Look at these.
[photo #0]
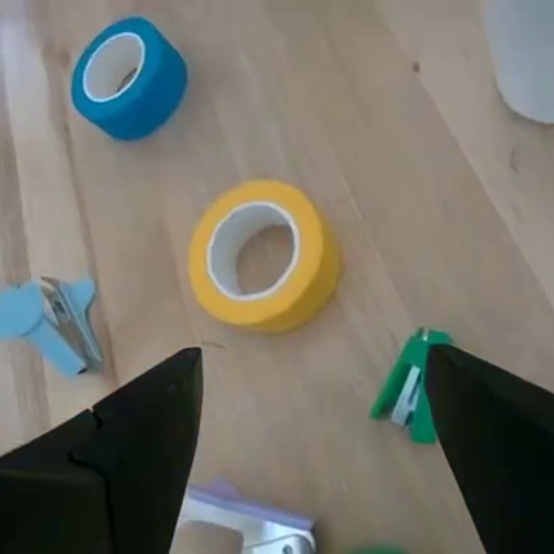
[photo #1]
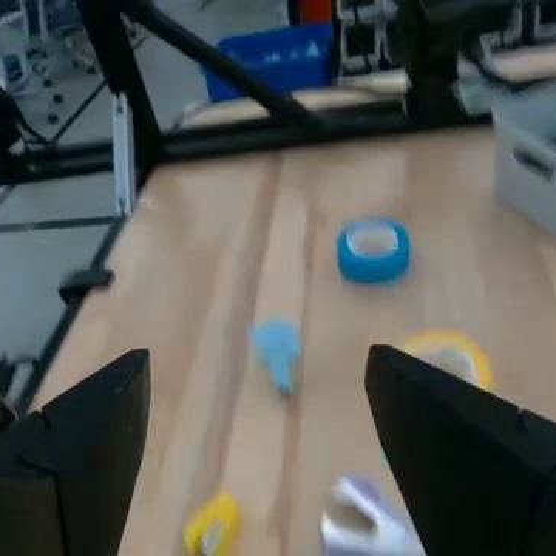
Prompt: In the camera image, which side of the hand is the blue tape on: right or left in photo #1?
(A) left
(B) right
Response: (B) right

